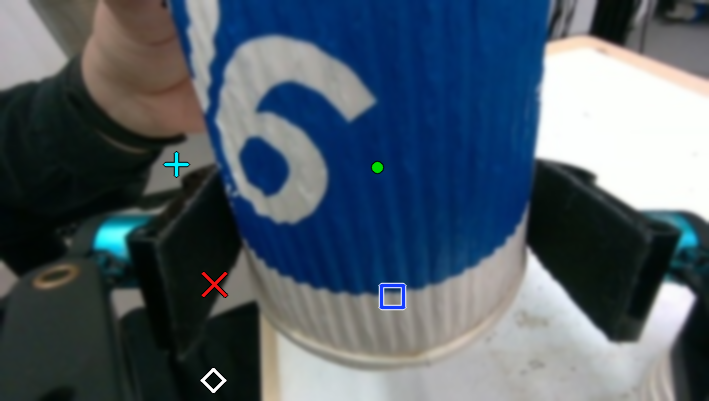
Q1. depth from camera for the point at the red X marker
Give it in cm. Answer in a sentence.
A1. The point at the red X marker sits 8.6 centimetres from the camera.

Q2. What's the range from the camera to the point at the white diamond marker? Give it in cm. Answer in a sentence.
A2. The point at the white diamond marker lies at roughly 32.7 centimetres from the camera.

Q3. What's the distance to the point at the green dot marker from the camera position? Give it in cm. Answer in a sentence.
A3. Along the camera's viewing axis, the point at the green dot marker is 6.0 centimetres out.

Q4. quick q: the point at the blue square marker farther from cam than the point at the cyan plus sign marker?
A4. No

